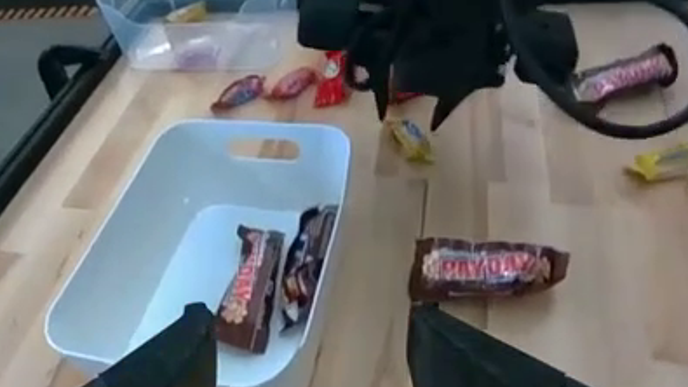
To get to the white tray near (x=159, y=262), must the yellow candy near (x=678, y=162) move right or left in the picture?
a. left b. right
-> a. left
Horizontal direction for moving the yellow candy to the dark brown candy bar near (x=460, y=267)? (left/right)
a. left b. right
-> a. left
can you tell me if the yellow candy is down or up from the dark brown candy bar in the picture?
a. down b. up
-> b. up
